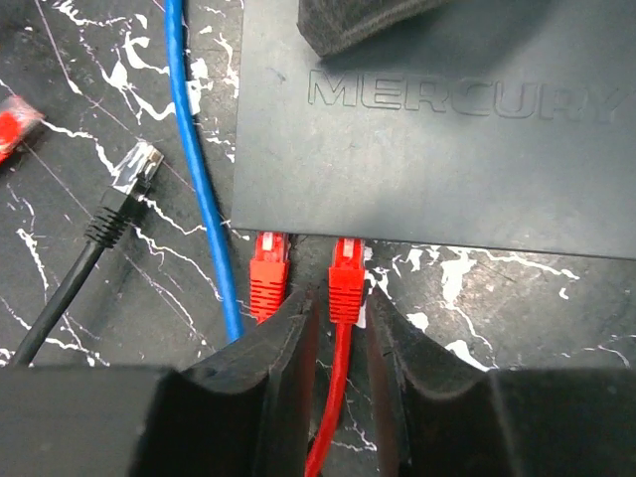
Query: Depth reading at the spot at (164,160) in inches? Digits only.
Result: 7.1
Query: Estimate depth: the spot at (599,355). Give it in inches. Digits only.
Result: 6.3
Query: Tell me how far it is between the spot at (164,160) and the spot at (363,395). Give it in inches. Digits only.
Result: 4.9
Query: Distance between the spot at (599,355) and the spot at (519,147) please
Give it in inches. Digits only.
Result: 3.6
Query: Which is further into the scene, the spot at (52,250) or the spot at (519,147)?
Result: spot at (52,250)
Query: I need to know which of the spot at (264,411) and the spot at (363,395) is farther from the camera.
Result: spot at (363,395)
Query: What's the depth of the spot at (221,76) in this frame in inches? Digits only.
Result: 6.8
